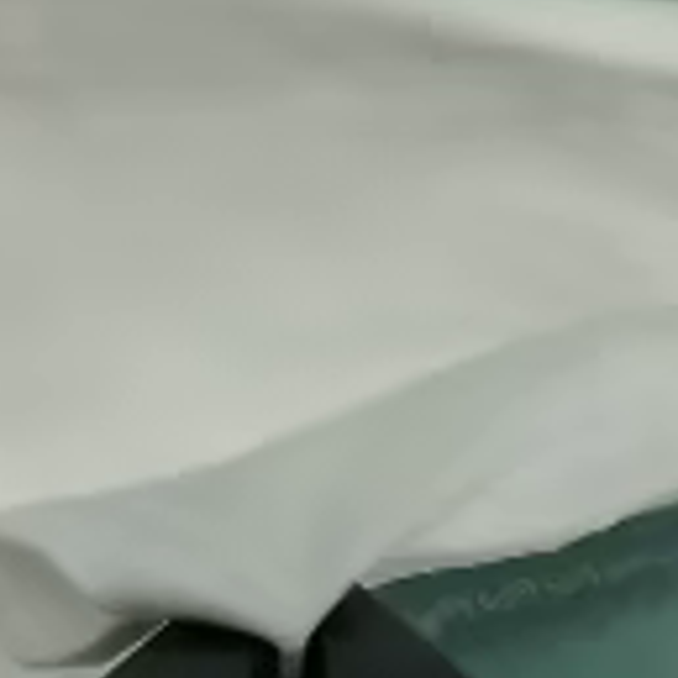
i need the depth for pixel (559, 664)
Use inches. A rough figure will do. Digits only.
17

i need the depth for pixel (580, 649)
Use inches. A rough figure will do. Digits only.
18

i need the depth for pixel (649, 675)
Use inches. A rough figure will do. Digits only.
19

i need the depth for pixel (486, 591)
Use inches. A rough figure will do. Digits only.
16

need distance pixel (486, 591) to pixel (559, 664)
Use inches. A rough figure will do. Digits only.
2

